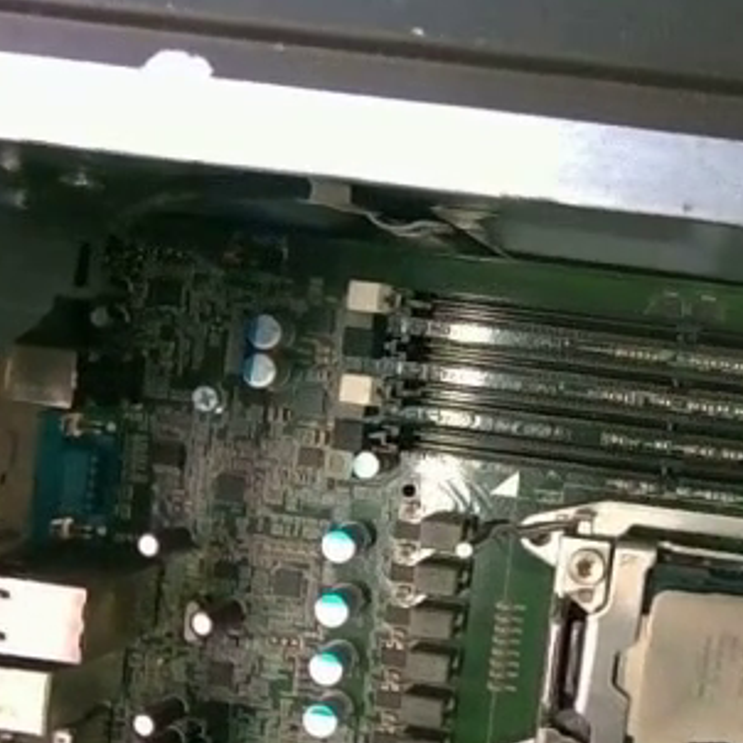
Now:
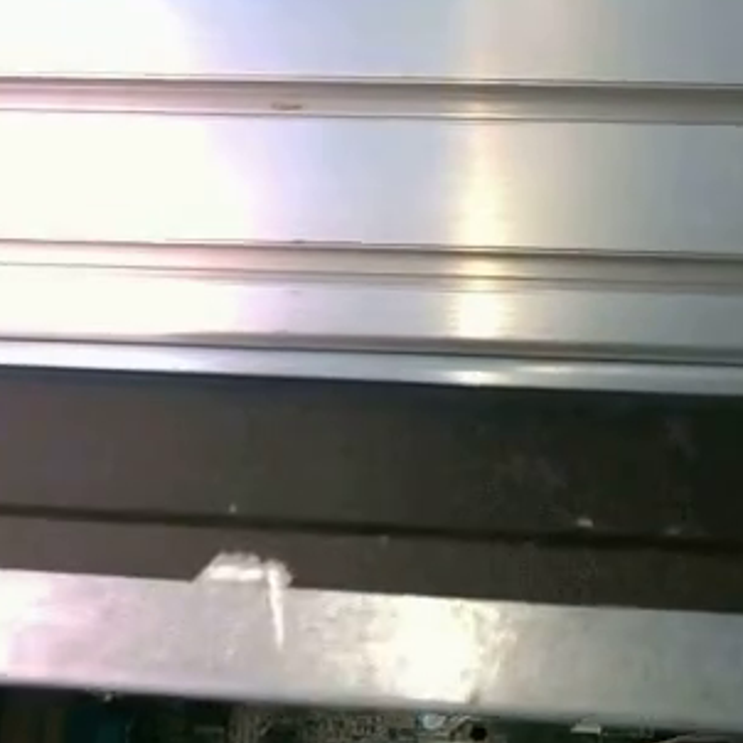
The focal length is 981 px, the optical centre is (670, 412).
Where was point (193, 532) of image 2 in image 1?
[140, 32]
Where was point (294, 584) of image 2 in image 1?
[214, 75]
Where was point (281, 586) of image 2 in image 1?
[205, 76]
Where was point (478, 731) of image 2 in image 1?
[409, 488]
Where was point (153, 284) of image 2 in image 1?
hidden
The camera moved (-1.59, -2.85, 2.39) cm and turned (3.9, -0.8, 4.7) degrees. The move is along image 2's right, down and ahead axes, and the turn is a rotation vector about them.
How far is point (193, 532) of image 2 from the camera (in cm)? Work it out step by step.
In image 1: (140, 32)
Lens distortion: too large to triangulate
Depth by eye ≈ 5.5 cm
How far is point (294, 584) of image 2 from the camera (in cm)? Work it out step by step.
In image 1: (214, 75)
Lens distortion: small
Corrected for the turn = (214, 75) rotated by (-3.9, 0.8, -4.7) degrees = (216, 186)
Parallax in y = 186 - 584 = -398 px
Pixels from centre = 186 - 412 = -226 px
Depth = (focal length × move down - pixels from centre × move ahead) / parallax = (981 × (-2.85) - (-226) × 2.39) / (-398) = (-2795.85 - (-540.14)) / (-398) = -2255.71 / (-398) = 5.7 cm
